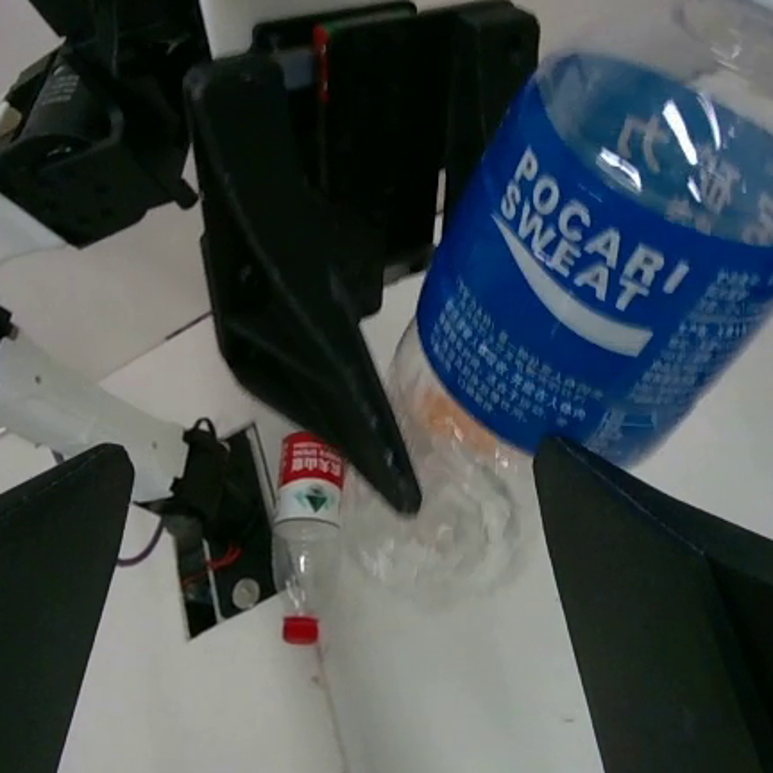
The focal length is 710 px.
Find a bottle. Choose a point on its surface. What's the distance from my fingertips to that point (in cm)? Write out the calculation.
Where the fingertips would meet: at (331, 454), depth ≈ 14.9 cm
Bottle: at (657, 188), depth ≈ 11.7 cm
Forward = object depth - fingertip depth = 11.7 - 14.9 = -3.2 cm
Right of the fingertips ≈ 5.5 cm
Down from the fingertips ≈ -4.8 cm
Straight-line distance = √(forward² + right² + down²) = √((-3.2)² + 5.5² + (-4.8)²) = 8.0 cm
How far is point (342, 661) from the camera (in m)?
0.62
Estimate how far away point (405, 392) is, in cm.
18.6
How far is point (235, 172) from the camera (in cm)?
16.4
